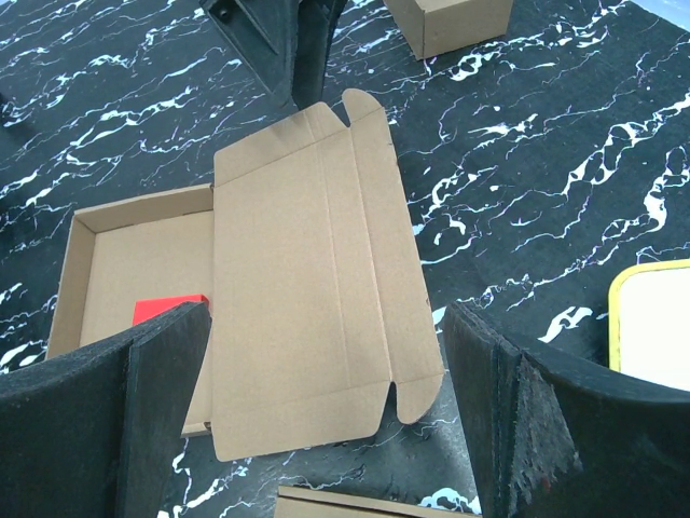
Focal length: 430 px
1. Pushing the red block at (145, 308) from its right side in the image, would it travel toward the edge or the middle of the photo?
The edge.
2. Suppose the gripper grabbed at its current spot and missed the red block at (145, 308); from the camera's view, was the red block at (145, 308) to the right or left of the miss?
Left.
